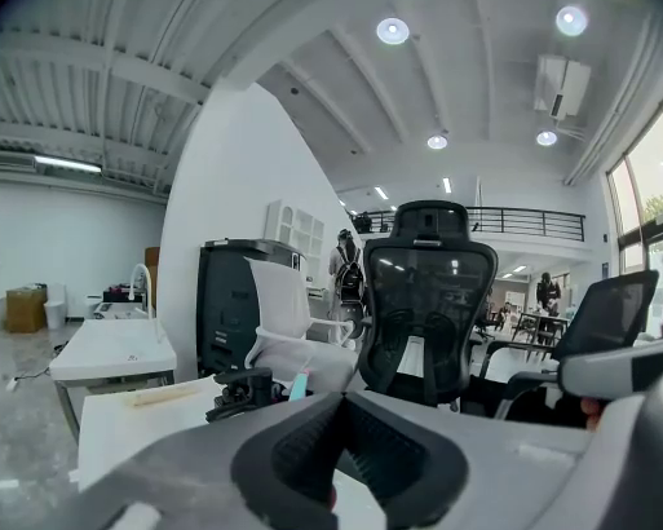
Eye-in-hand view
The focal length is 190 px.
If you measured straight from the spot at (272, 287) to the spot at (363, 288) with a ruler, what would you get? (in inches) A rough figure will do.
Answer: Approximately 52 inches.
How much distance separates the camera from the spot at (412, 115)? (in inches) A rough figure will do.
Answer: Approximately 168 inches.
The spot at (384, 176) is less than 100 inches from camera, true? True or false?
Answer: False.
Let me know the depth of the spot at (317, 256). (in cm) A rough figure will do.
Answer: Approximately 312 centimetres.
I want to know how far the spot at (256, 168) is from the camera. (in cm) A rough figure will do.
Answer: Approximately 229 centimetres.
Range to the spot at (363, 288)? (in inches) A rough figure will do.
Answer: Approximately 83 inches.
